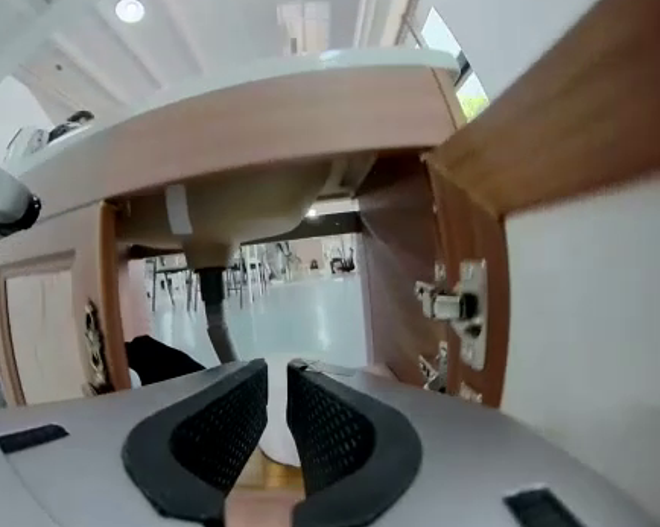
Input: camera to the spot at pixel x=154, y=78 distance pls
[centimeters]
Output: 367.6cm
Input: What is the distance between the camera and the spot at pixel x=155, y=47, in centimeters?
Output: 292.2cm
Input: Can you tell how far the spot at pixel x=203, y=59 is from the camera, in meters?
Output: 3.791m
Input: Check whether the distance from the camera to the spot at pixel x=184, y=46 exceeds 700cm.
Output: Nope
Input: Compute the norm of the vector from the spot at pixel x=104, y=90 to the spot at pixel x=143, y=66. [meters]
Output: 1.480m
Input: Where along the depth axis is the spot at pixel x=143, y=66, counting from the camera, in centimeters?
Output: 319.2cm
